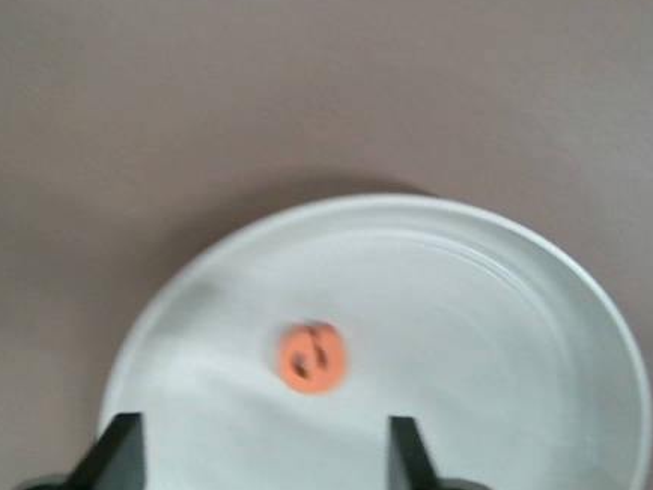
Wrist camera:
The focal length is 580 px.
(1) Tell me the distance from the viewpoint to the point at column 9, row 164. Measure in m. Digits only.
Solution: 0.198
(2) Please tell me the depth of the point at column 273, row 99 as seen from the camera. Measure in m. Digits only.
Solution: 0.198
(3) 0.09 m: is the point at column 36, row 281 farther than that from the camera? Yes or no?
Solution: yes
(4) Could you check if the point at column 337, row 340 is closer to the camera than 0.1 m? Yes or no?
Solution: no
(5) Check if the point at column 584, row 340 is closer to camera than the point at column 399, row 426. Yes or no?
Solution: no
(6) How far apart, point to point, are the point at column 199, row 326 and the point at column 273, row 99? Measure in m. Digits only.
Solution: 0.084
